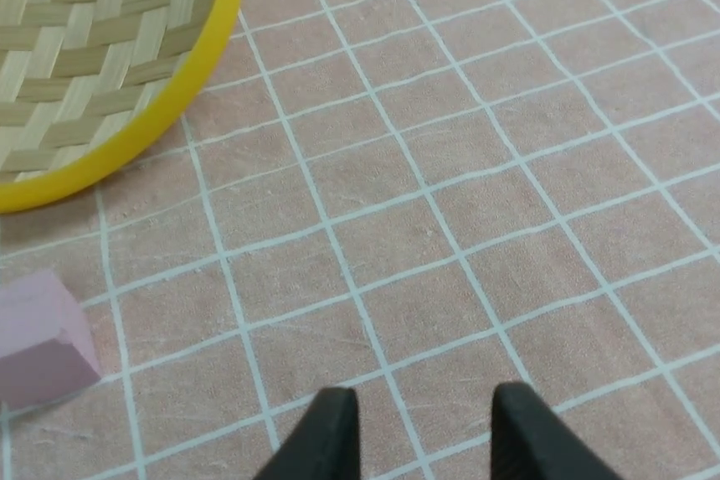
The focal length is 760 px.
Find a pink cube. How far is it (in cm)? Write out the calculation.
Position in the image: (25, 321)
Endpoints: (6, 285), (51, 399)
Apparent size = sqrt((51 - 6)^2 + (399 - 285)^2) = 123 px
Real size: about 4.7 cm
Distance from the camera = focal length * real size / apparent size = 760 * 4.7 / 123 = 29.0 cm
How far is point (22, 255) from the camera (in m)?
0.344
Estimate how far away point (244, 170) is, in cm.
36.7
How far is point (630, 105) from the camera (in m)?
0.368
